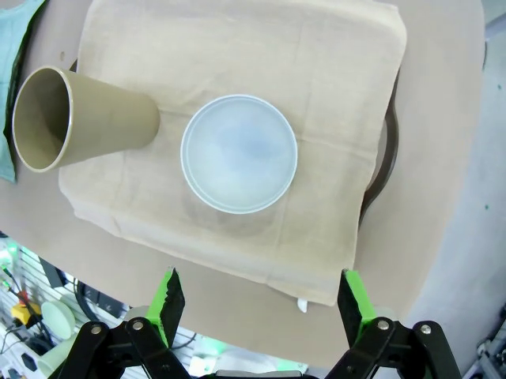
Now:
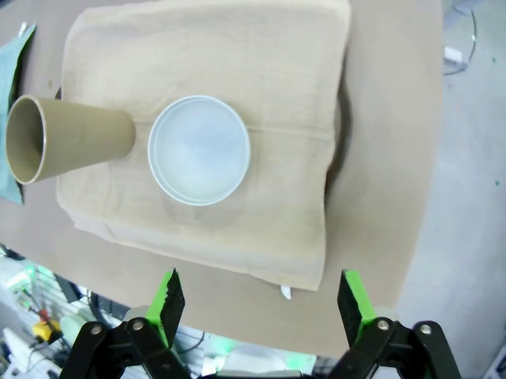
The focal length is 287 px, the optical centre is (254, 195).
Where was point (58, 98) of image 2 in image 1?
[72, 71]
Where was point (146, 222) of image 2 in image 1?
[162, 220]
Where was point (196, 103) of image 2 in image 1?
[240, 101]
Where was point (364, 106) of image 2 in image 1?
[405, 131]
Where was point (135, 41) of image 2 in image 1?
[171, 21]
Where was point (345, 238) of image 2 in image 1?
[368, 257]
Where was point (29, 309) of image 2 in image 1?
[9, 289]
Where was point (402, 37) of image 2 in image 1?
[448, 68]
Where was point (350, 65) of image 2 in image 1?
[398, 88]
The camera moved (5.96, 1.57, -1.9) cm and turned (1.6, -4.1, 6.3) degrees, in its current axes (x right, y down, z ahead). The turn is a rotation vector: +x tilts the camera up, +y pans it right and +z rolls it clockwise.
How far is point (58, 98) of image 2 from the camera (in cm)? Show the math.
In image 1: (72, 71)
Lens distortion: too large to triangulate
Depth ≈ 36.0 cm
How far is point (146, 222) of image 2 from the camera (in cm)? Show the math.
In image 1: (162, 220)
Lens distortion: too large to triangulate
Depth ≈ 36.5 cm
